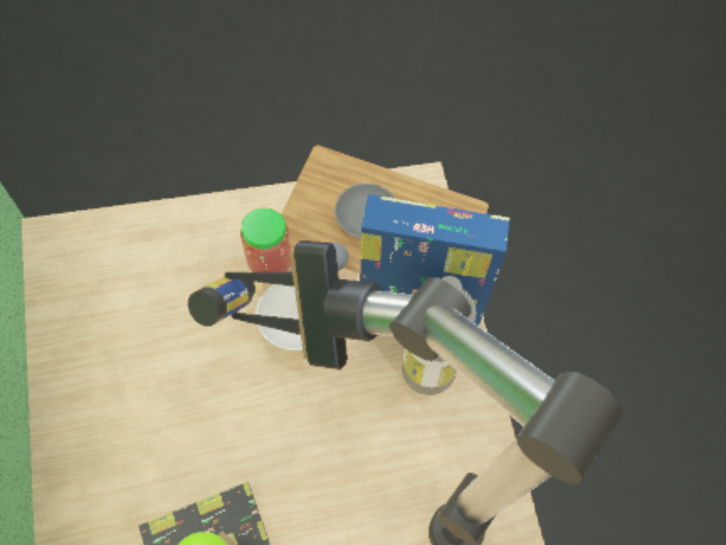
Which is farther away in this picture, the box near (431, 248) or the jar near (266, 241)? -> The jar
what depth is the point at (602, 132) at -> 2.49 m
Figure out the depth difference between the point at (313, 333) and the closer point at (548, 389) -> 0.29 m
